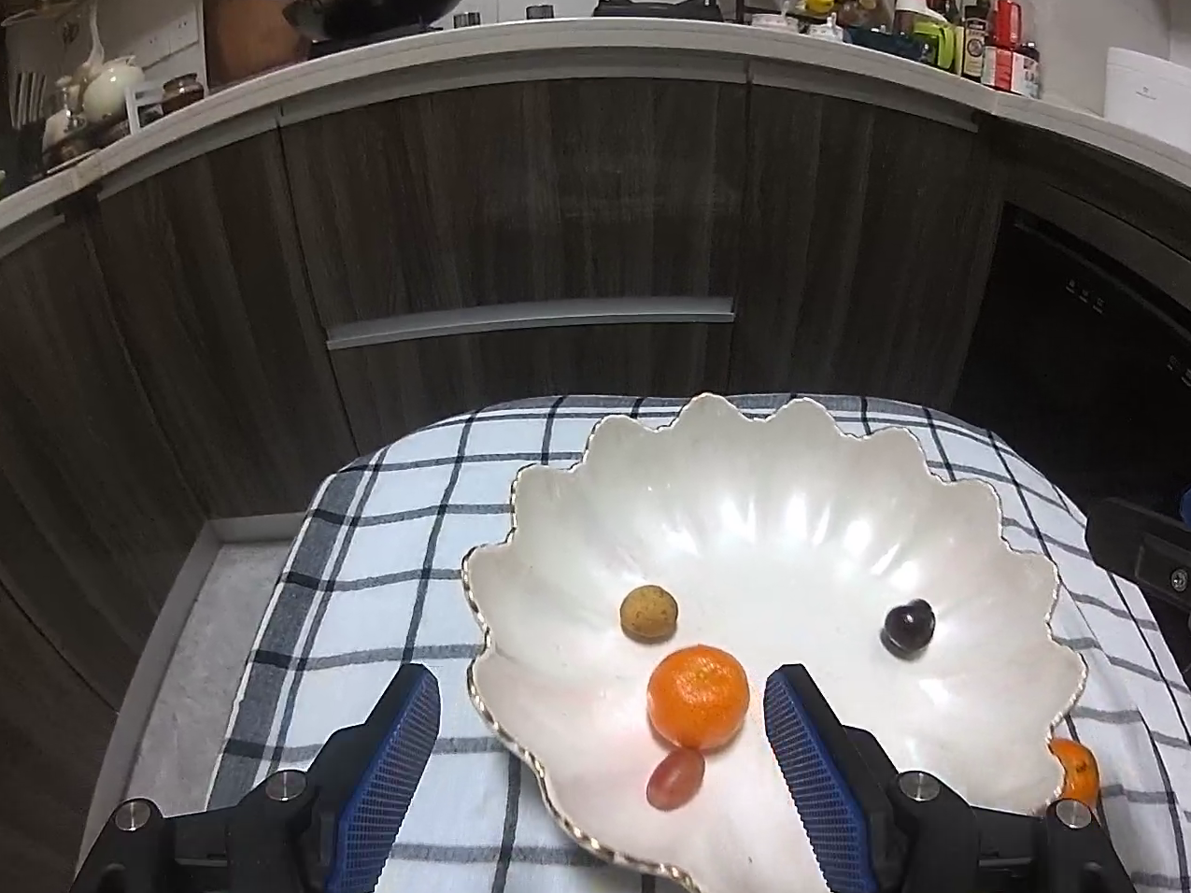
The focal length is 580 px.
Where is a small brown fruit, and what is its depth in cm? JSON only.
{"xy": [651, 613], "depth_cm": 27.0}
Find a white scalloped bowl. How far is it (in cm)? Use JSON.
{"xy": [795, 487], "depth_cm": 33.0}
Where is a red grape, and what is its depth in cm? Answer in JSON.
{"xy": [676, 780], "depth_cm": 21.2}
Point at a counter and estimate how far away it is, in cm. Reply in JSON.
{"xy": [514, 44], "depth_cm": 47.0}
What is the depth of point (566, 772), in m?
0.20
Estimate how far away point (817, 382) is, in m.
0.84
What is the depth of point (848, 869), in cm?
6.7
